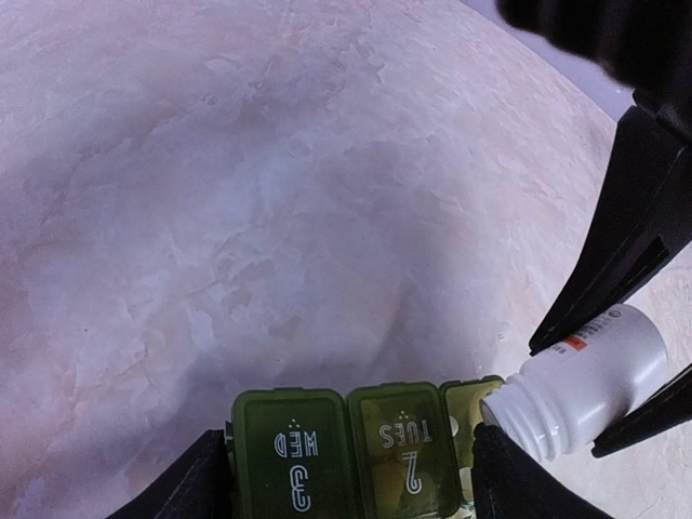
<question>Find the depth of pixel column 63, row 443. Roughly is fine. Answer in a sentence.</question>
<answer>The distance from the camera to pixel column 63, row 443 is 80 millimetres.</answer>
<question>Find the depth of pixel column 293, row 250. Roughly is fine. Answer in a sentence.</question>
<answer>The distance from the camera to pixel column 293, row 250 is 139 millimetres.</answer>
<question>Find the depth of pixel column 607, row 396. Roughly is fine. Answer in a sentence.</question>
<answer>The distance from the camera to pixel column 607, row 396 is 81 millimetres.</answer>
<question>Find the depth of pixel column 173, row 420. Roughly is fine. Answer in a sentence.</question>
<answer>The distance from the camera to pixel column 173, row 420 is 97 millimetres.</answer>
